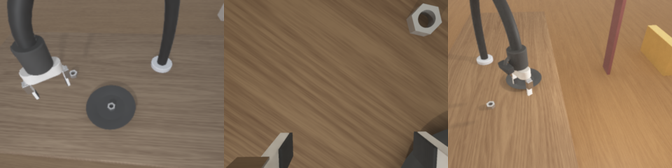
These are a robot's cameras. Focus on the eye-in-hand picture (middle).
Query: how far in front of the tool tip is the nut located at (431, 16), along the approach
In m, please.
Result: 0.088
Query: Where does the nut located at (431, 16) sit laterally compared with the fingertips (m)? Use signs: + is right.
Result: 0.105
